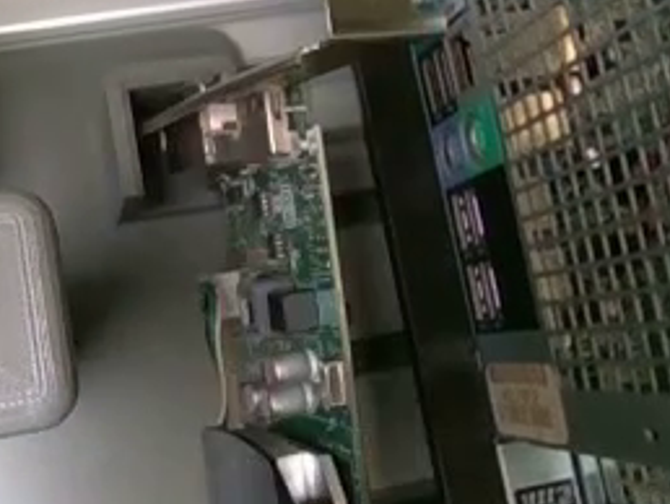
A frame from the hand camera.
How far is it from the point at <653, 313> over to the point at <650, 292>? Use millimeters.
The distance is about 5 mm.
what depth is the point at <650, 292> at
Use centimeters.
That's 18.8 cm.
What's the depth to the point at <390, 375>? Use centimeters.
About 27.9 cm.
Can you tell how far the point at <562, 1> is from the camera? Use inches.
The depth is 7.9 in.
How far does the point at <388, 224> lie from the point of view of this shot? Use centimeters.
About 27.1 cm.
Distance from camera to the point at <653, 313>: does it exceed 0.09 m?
Yes
